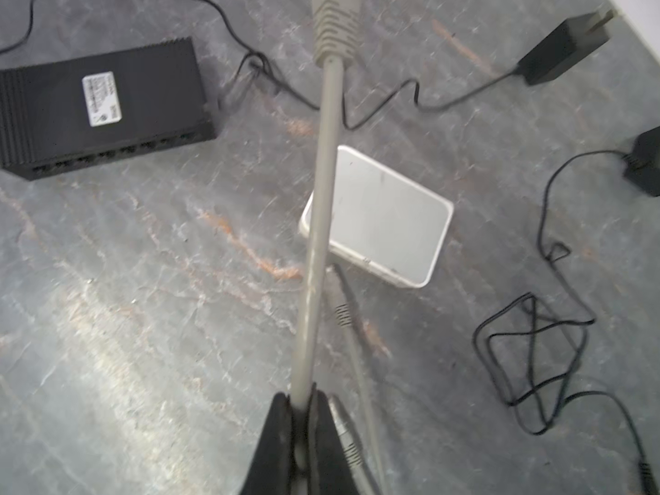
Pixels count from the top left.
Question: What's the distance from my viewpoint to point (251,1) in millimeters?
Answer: 258

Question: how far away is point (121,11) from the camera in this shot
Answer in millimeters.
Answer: 231

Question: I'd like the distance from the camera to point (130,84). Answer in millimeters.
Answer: 202

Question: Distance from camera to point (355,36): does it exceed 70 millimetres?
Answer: yes

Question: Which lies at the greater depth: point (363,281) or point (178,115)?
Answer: point (363,281)

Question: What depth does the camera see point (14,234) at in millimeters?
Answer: 195

